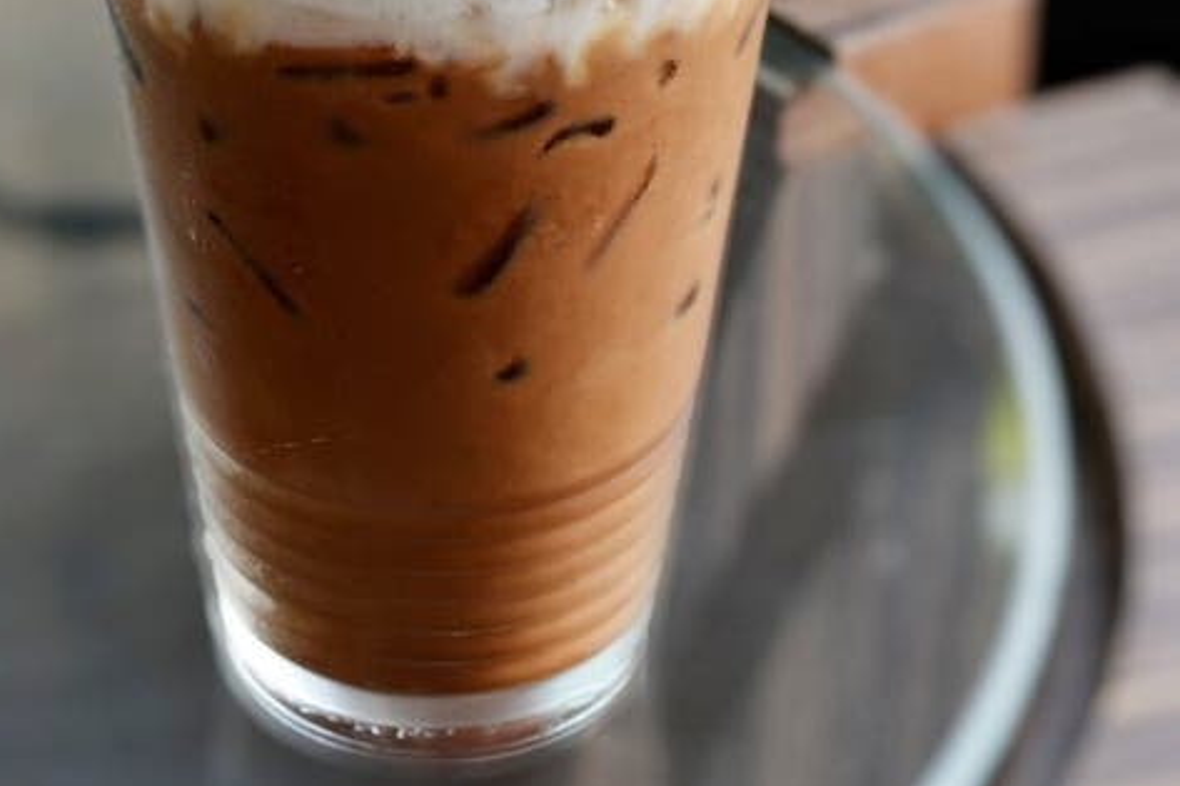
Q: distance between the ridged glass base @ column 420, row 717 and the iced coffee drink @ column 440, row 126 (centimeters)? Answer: 11.3
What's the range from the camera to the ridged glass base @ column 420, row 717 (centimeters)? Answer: 64.8
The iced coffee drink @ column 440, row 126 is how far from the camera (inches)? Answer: 22.7
